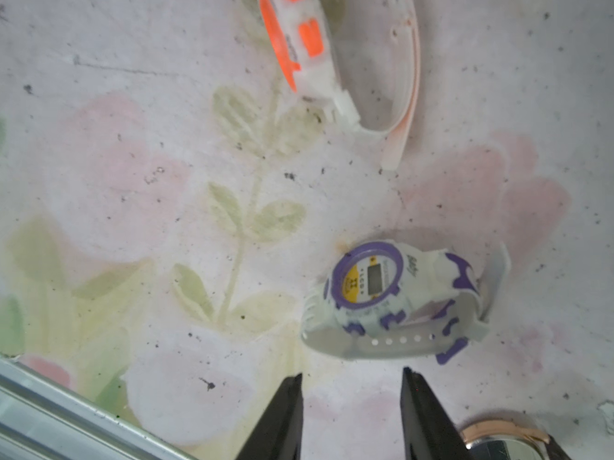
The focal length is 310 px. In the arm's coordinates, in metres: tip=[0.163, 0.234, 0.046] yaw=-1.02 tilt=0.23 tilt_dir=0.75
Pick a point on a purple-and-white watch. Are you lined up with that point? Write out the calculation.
Purple-and-white watch: pixel (367, 280)
Going straight down, the gripper lands at: (354, 323)
Error right in the picture ≈ 0.004 m
Error up in the picture ≈ 0.028 m
Picture right, in the arm's axes = (cos(yaw), sin(yaw)) = (cos(-1.02), sin(-1.02)) = (0.523, -0.852)
Picture up, in the arm's axes = (-sin(yaw), cos(yaw)) = (0.852, 0.523)
Move = error right × picture right + error up × picture up = 0.004 × (0.523, -0.852) + 0.028 × (0.852, 0.523) = (0.026, 0.011) m
Goal = tip + move = (0.163, 0.234) + (0.026, 0.011) = (0.189, 0.245) m
Distance to move = √(0.026² + 0.011²) = 0.028 m
Lined up (within 0.02 m)? 0.028 ≥ 0.02, so no
